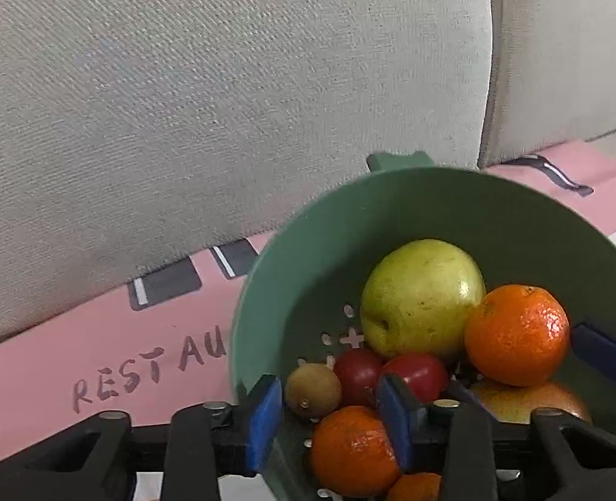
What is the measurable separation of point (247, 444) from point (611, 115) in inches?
20.49

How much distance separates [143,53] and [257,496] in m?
0.230

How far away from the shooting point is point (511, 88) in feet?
1.157

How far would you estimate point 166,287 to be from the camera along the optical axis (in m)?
0.274

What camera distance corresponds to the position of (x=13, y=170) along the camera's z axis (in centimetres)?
22.0

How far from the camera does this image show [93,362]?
0.239 metres

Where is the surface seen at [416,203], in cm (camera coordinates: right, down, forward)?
(5.4, -2.4, 23.1)

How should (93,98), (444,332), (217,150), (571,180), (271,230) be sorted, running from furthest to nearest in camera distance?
(571,180) → (271,230) → (217,150) → (93,98) → (444,332)

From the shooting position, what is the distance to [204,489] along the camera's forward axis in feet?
0.223

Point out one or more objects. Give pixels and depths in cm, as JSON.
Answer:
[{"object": "small brown kiwi", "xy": [313, 388], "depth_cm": 20.0}, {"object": "yellow-green apple", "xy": [420, 296], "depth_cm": 20.6}, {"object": "beige sofa", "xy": [137, 40], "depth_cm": 22.0}]

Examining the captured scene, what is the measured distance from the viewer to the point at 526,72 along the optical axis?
34.8 cm

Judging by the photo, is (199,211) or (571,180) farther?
(571,180)

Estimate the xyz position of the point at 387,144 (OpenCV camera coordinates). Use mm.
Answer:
(56, -75, 324)

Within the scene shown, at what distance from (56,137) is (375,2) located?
20.5 centimetres

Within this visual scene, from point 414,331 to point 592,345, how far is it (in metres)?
0.080

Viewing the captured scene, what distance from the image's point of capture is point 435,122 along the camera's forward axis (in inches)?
13.13

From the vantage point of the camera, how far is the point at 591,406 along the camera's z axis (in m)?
0.195

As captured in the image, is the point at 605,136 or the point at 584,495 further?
the point at 605,136
